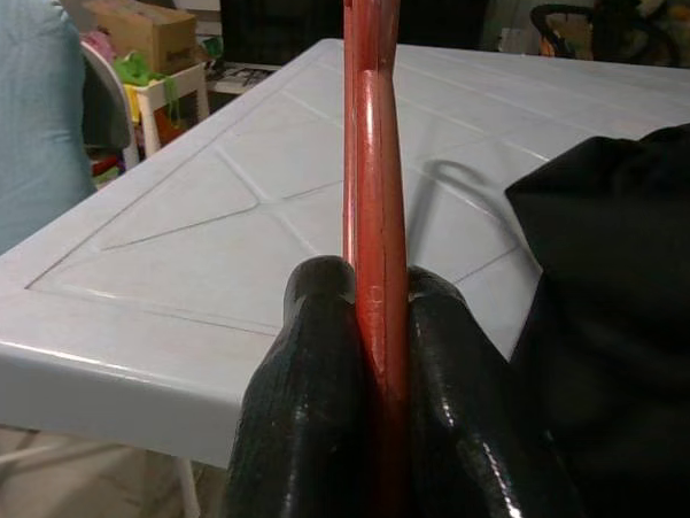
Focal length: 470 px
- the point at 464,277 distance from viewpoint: 8.8 inches
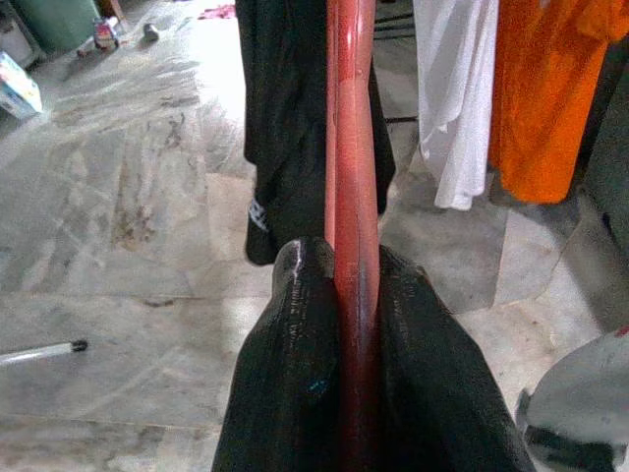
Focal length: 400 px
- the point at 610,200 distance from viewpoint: 39.2 inches
